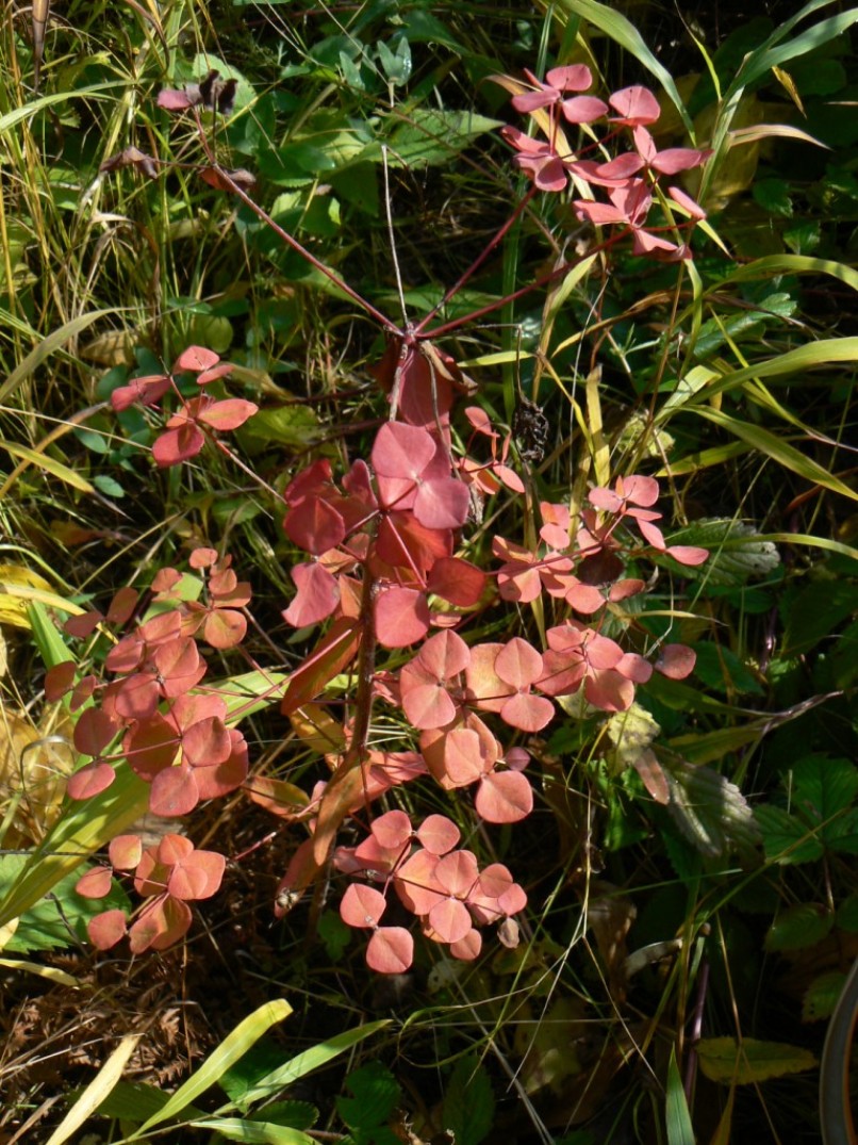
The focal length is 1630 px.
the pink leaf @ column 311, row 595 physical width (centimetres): 2.2
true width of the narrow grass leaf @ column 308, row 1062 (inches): 0.3
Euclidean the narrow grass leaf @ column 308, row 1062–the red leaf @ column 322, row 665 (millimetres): 180
